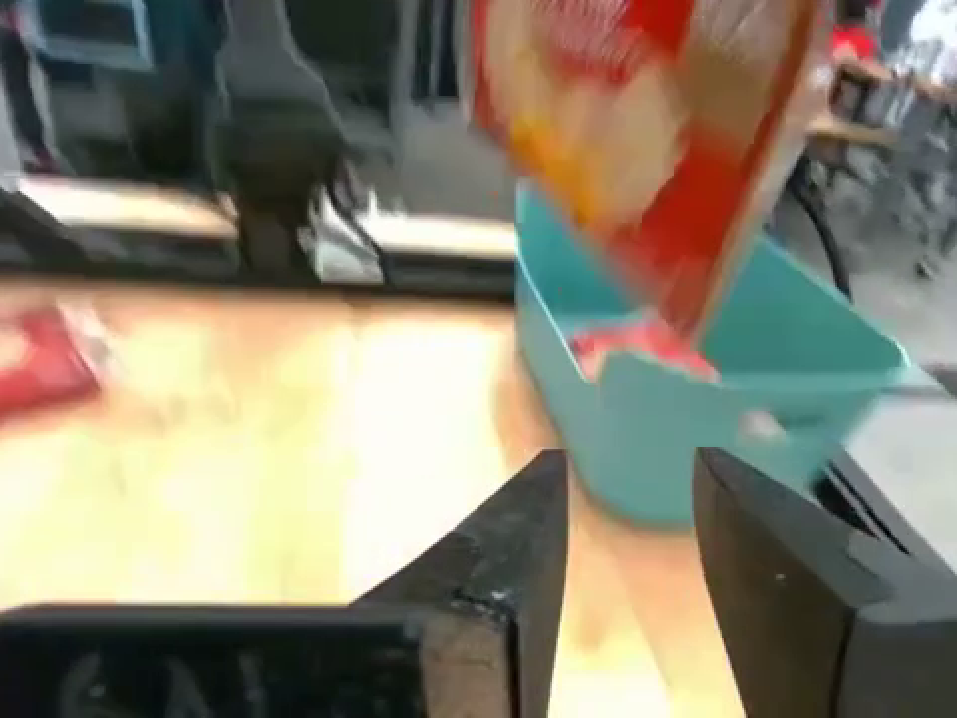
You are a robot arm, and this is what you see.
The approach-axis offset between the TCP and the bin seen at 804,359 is 12.7 inches.
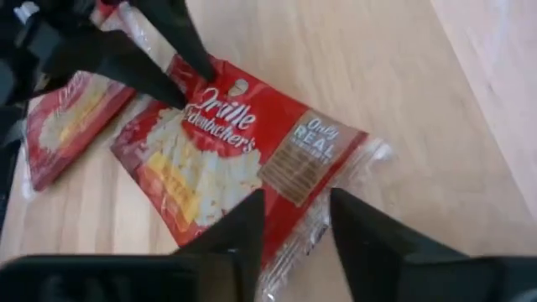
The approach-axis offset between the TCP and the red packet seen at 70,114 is 5.9 inches.
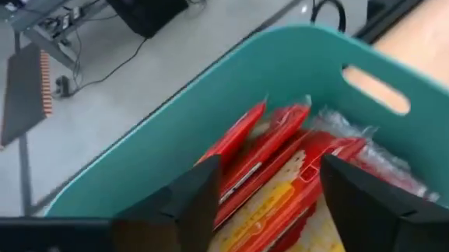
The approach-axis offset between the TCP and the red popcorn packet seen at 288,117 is 3.4 inches.
